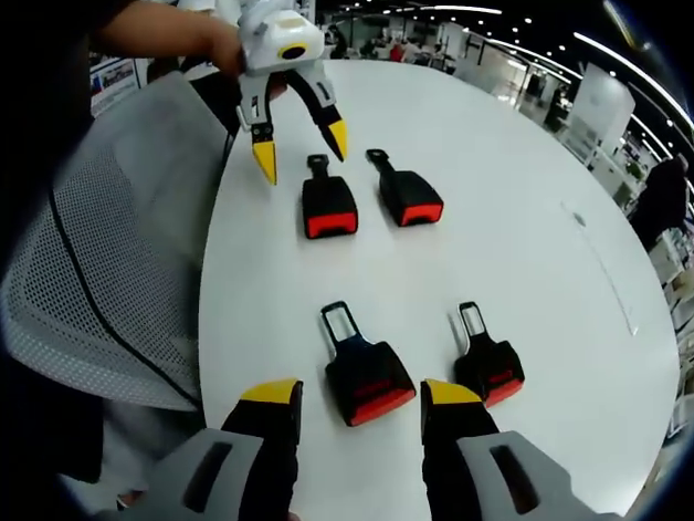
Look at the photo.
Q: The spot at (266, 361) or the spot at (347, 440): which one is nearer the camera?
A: The spot at (347, 440)
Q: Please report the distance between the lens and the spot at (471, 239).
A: Around 23.7cm
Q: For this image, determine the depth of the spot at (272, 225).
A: Around 23.8cm
